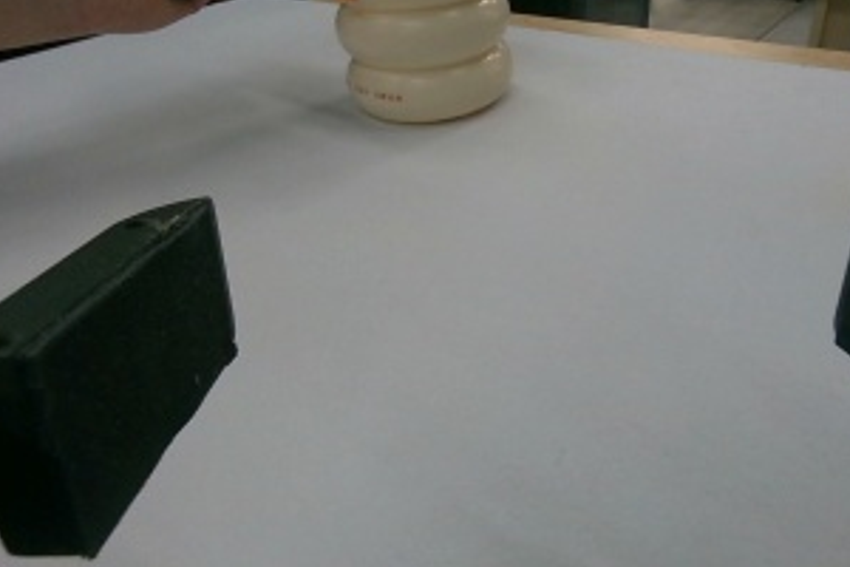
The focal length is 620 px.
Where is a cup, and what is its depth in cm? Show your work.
Position in the image: (420, 18)
Edge pixels: (335, 25), (507, 16)
Size in pixels = sqrt((507 - 335)**2 + (25 - 16)**2) = 172 px
Actual size ~ 9.7 cm
Distance from the camera = focal length * actual size / size in pixels = 620 * 9.7 / 172 = 35.0 cm
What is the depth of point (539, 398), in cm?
18.6
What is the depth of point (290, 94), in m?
0.425
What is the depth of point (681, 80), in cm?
39.2
